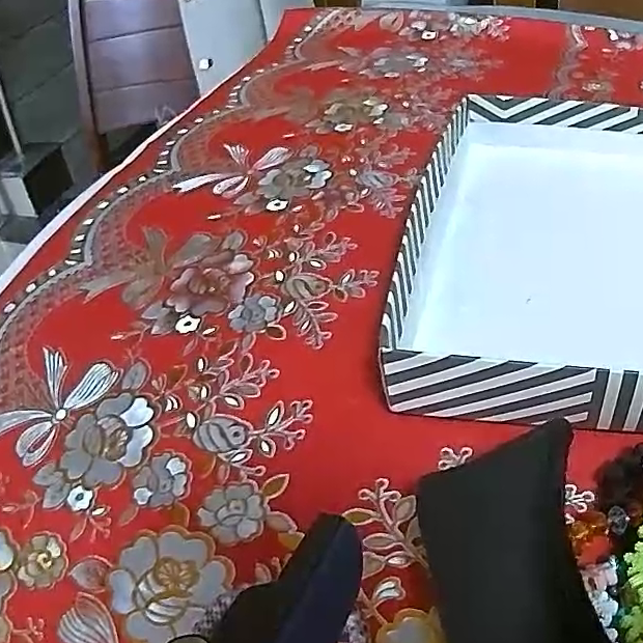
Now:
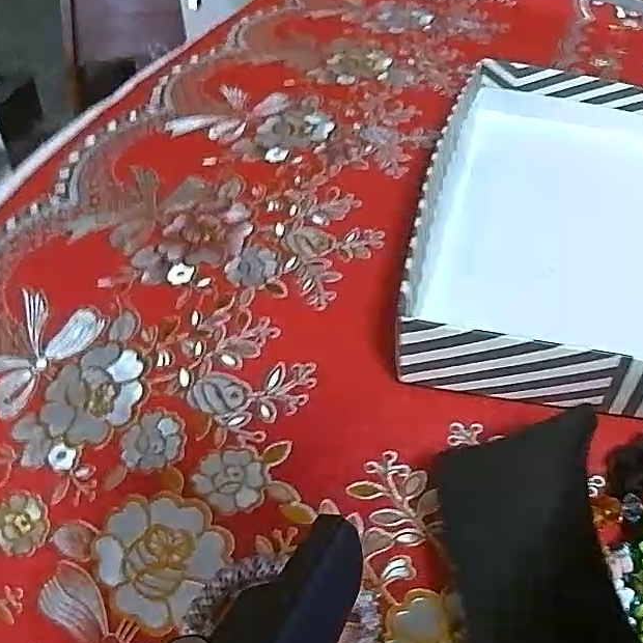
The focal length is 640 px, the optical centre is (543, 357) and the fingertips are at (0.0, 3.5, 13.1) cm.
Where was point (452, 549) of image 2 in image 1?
[438, 568]
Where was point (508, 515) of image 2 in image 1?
[491, 533]
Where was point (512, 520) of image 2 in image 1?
[495, 537]
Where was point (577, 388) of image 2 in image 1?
[560, 406]
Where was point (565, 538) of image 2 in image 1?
[544, 554]
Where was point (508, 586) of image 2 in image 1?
[491, 601]
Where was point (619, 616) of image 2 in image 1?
[598, 628]
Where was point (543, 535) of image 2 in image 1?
[524, 551]
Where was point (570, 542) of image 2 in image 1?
[548, 557]
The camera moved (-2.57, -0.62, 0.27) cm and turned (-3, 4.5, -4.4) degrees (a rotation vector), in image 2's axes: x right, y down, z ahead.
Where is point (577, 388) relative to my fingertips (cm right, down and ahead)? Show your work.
Match in image 1: (560, 406)
Lens distortion: small
Without the rotation = (560, 406) rotated by (3, -4.5, 4.4) degrees = (507, 372)
Shift in x = 507 - 577 = -70 px
Pixels from centre = 507 - 543 = -36 px
Depth = (focal length * move right - pixels from centre * move ahead) / shift = (640 * (-2.57) - (-36) * 0.27) / (-70) = (-1644.8 - (-9.72)) / (-70) = -1635.08 / (-70) = 23.4 cm
Right of the camera = (x - centre x) * depth / focal length = (577 - 543) * 23.4 / 640 = 1.2 cm
Down from the camera = (y - centre y) * depth / focal length = (388 - 357) * 23.4 / 640 = 1.1 cm
Offset = (right, down, depth) - fingertips = (1.2, 1.1, 23.4) - (0.0, 3.5, 13.1) = (1.2, -2.4, 10.3) cm
Between the fingers? no
